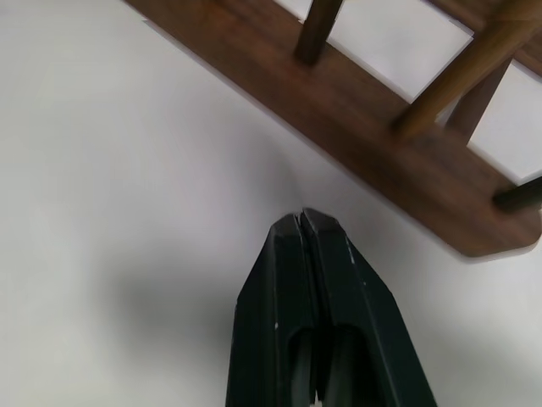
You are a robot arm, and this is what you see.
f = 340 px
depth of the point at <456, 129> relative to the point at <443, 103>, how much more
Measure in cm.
2.8 cm.
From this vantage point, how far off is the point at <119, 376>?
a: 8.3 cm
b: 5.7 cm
a
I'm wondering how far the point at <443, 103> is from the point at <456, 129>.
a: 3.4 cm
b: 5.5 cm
a
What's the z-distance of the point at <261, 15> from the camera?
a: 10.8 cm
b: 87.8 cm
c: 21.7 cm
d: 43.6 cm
a
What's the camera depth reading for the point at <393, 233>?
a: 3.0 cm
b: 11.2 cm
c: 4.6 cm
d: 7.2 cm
b
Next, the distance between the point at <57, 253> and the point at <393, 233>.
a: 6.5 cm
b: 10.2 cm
b
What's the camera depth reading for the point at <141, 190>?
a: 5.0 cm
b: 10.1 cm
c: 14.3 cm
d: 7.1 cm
b
